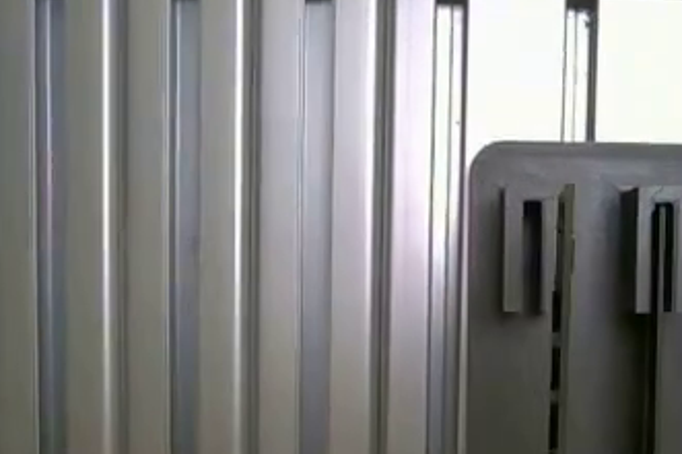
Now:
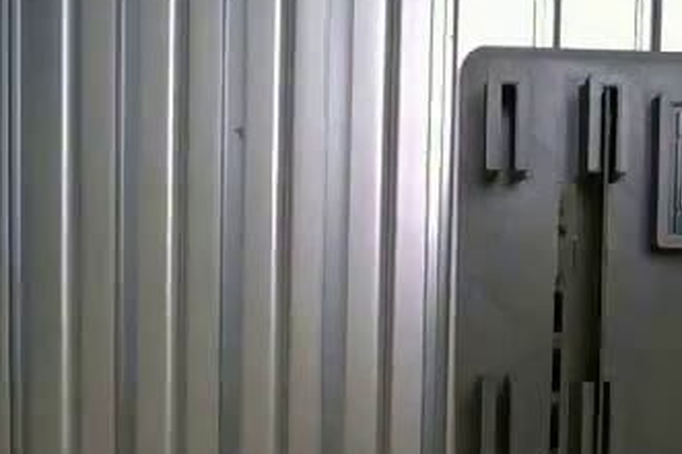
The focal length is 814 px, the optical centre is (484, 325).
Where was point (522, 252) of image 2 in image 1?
[549, 401]
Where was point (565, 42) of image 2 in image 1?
[601, 128]
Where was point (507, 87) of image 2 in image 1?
[530, 204]
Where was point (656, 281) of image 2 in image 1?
out of view
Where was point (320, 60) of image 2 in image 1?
[292, 159]
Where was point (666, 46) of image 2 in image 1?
out of view
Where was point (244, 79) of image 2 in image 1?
[197, 182]
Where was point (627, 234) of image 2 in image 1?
out of view
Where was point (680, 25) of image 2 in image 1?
out of view
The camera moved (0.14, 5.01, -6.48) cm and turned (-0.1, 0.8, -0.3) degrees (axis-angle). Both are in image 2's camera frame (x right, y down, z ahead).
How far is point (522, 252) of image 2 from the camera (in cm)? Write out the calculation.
Match in image 1: (549, 401)
Lens distortion: small
Without the rotation = (549, 401) rotated by (0.1, -0.8, 0.3) degrees = (537, 400)
Shift in y = 400 - 252 = 148 px
Pixels from centre = 400 - 325 = 75 px
Depth = (focal length · move down - pixels from centre · move ahead) / shift = (814 · 5.01 - 75 · (-6.48)) / 148 = (4078.14 - (-486)) / 148 = 4564.14 / 148 = 30.8 cm
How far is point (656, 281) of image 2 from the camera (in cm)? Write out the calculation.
Match in image 1: out of view, so can't triangulate
Depth by eye ≈ 31.1 cm
